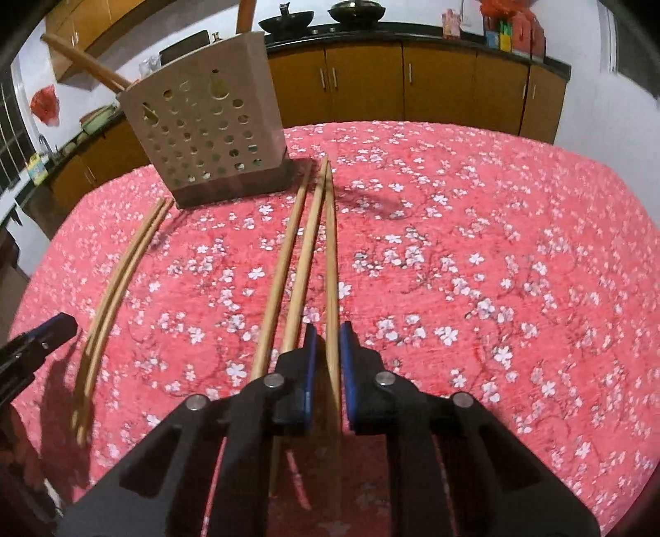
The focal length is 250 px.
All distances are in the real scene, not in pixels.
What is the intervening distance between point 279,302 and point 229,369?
0.160 feet

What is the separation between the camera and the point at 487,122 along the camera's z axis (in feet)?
3.580

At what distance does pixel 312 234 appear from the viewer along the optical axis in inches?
6.94

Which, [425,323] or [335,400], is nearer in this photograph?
[335,400]

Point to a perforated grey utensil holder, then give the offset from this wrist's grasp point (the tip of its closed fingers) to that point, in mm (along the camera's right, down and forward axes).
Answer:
[206, 124], offset (-99, -153, 33)

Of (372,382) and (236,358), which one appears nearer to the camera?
(372,382)

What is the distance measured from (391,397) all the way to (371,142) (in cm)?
27.0

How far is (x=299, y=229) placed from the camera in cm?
18.5

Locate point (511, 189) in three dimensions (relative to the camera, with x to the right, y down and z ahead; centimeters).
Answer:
(18.0, -7.8, 19.3)

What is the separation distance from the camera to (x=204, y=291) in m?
0.159

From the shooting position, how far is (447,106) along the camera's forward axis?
1.067m

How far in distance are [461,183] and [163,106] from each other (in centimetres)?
26.8

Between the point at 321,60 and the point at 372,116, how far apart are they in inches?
16.21

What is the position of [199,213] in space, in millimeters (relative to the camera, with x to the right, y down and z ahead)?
(-126, -54, 219)

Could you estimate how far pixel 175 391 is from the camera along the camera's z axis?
11.8 cm

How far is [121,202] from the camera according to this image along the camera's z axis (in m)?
0.285

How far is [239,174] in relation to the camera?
0.678 ft

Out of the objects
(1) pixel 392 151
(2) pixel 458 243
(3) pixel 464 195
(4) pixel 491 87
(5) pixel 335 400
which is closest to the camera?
(5) pixel 335 400
